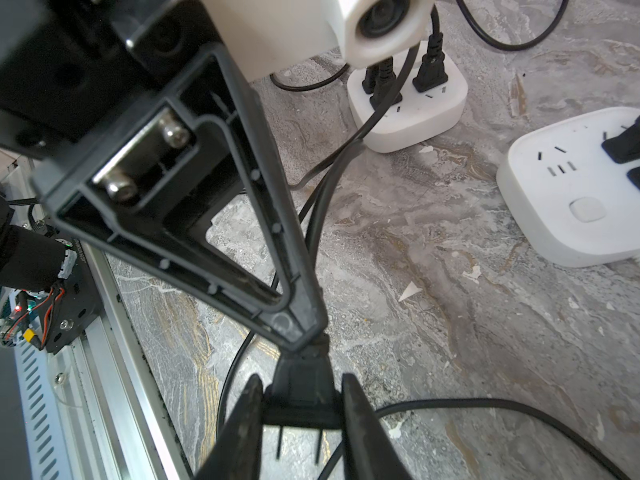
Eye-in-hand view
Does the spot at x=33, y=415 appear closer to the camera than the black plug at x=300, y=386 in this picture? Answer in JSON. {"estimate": false}
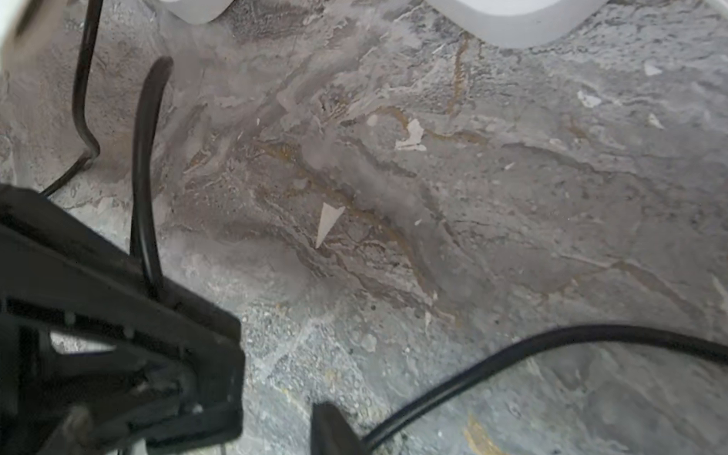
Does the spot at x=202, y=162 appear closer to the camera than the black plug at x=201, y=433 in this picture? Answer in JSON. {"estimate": false}
